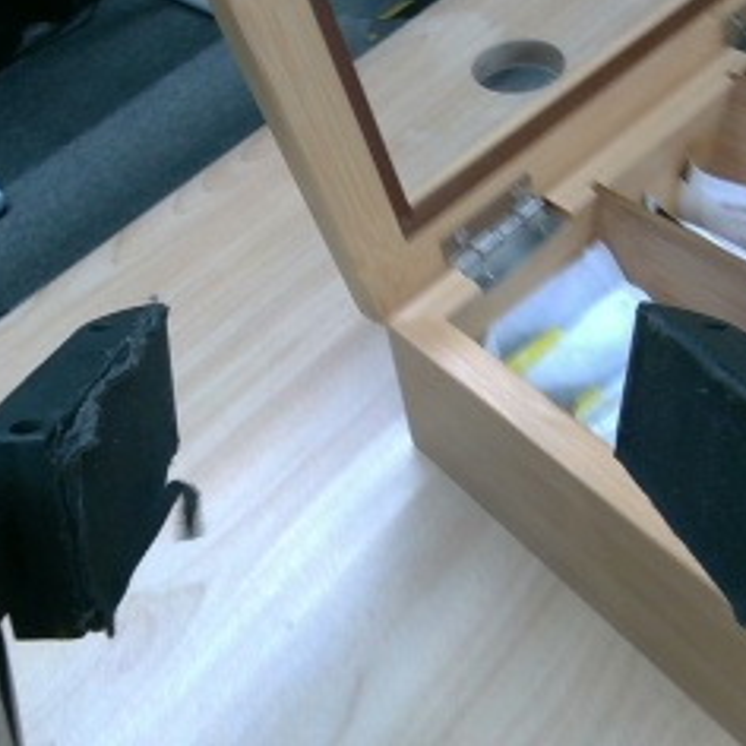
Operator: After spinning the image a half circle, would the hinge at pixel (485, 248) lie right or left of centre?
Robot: left
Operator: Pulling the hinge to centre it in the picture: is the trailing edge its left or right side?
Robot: right
